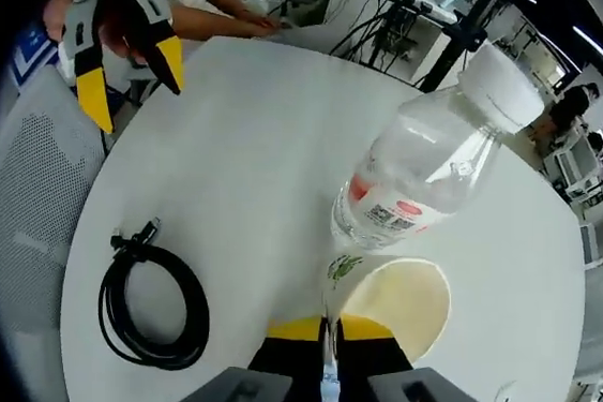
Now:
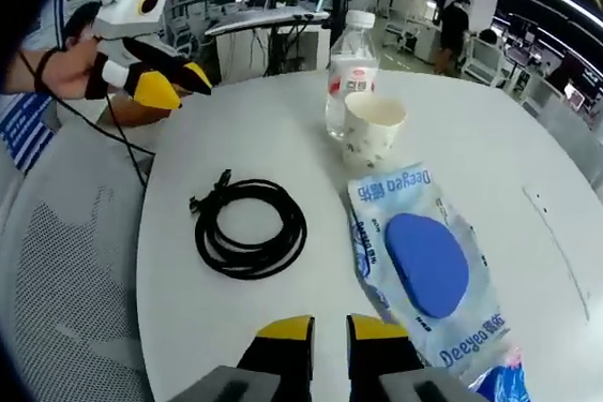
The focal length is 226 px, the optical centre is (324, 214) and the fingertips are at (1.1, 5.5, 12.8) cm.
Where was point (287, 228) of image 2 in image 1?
[181, 343]
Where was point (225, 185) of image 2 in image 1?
[145, 243]
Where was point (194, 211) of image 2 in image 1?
[113, 249]
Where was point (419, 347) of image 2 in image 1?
out of view
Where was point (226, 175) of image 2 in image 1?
[150, 229]
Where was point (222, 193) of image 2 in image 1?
[137, 250]
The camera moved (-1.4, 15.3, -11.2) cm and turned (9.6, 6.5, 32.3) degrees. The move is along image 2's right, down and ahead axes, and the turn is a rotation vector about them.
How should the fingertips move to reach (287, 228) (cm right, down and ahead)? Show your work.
Match in image 1: (181, 343)
Lens distortion: too large to triangulate
Depth by eye ≈ 20.7 cm
Right of the camera = (x - centre x) * depth / focal length = (287 - 324) * 20.7 / 226 = -3.4 cm
Down from the camera = (y - centre y) * depth / focal length = (228 - 214) * 20.7 / 226 = 1.3 cm
Offset = (right, down, depth) - fingertips = (-3.4, 1.3, 20.7) - (1.1, 5.5, 12.8) = (-4.5, -4.2, 7.9) cm
Is that point where the fingertips would close? no
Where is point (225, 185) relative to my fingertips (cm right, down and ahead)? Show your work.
Match in image 1: (145, 243)
Lens distortion: too large to triangulate
Depth by eye ≈ 22.3 cm
Right of the camera ≈ -10.5 cm
Down from the camera ≈ -3.0 cm
Offset = (right, down, depth) - fingertips = (-10.5, -3.0, 22.3) - (1.1, 5.5, 12.8) = (-11.6, -8.5, 9.5) cm
Is that point where the fingertips would close? no
